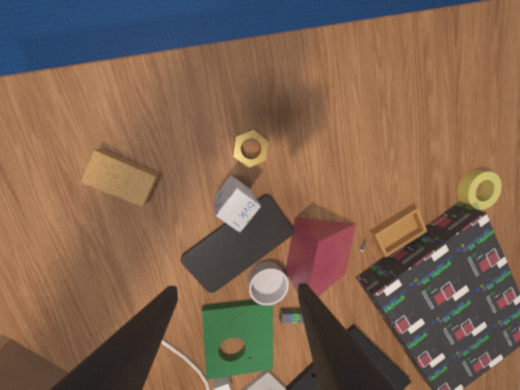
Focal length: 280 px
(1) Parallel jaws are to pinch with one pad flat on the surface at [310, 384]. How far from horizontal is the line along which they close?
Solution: about 90 degrees
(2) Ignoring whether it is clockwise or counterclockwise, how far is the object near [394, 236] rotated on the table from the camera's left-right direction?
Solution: about 30 degrees
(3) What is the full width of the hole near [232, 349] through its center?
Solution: about 38 mm
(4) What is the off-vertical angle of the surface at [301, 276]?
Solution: about 0 degrees
